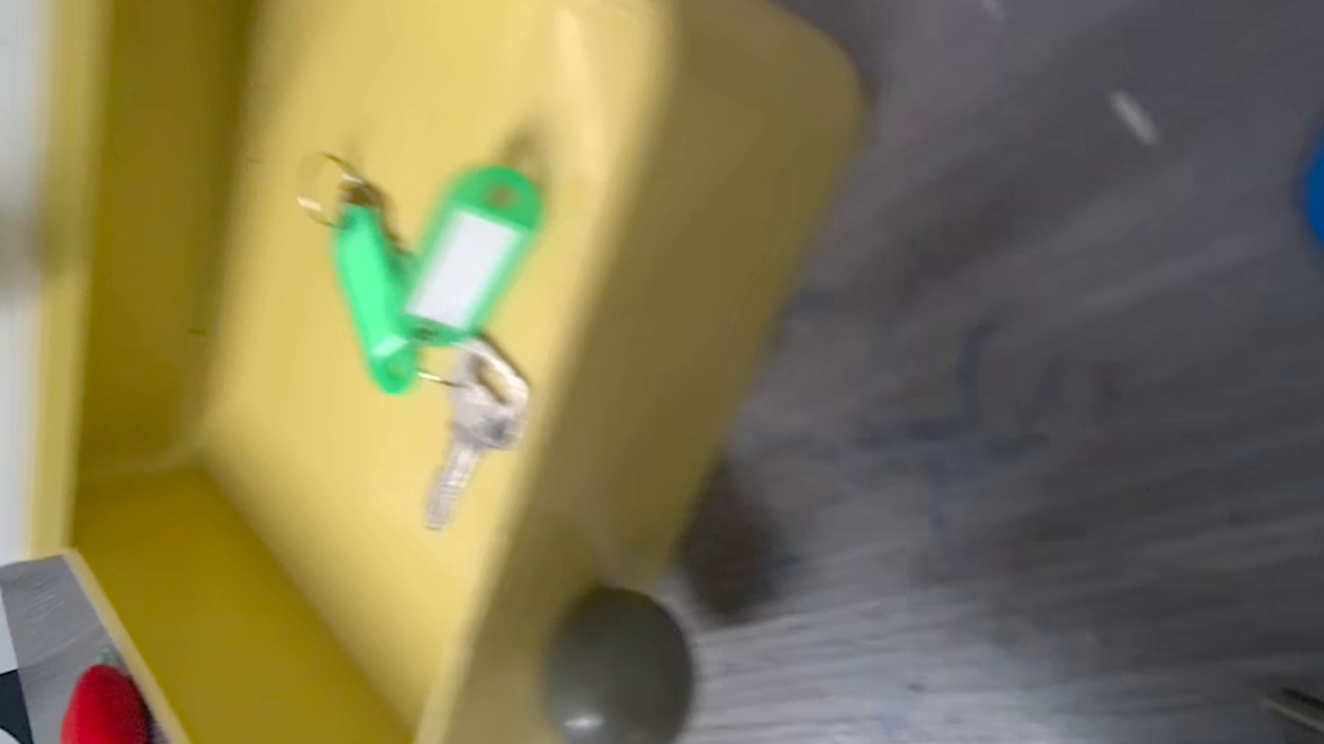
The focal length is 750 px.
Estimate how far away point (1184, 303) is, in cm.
9.4
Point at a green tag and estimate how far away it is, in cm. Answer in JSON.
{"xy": [488, 216], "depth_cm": 15.5}
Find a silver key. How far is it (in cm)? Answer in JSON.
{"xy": [488, 393], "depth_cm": 18.1}
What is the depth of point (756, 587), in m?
0.142
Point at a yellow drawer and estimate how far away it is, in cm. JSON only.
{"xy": [301, 6], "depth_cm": 20.6}
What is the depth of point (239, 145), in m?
0.231
